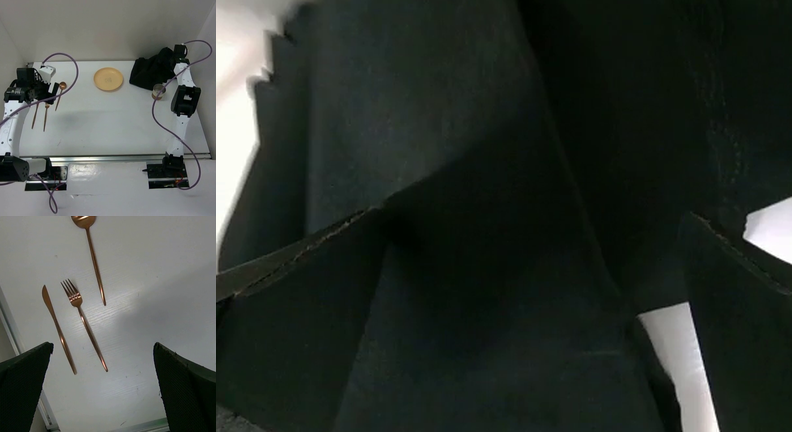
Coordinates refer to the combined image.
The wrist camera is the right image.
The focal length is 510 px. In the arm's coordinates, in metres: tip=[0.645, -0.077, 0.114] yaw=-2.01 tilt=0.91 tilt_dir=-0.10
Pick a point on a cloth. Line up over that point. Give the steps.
Cloth: pixel (512, 109)
Where the gripper would land: (556, 214)
Gap right in the image ~ -0.008 m
Gap up in the image ~ 0.033 m
Image right, in the arm's axes = (cos(yaw), sin(yaw)) = (cos(-2.01), sin(-2.01)) = (-0.425, -0.905)
Image up, in the arm's axes = (-sin(yaw), cos(yaw)) = (0.905, -0.425)
Move = gap right * image right + gap up * image up = -0.008 * (-0.425, -0.905) + 0.033 * (0.905, -0.425) = (0.033, -0.007) m
New position = tip + move = (0.645, -0.077) + (0.033, -0.007) = (0.678, -0.084) m
Length of the move = sqrt(0.033**2 + (-0.007)**2) = 0.034 m
Lined up before moving (within 0.02 m)? 0.034 >= 0.02, so no
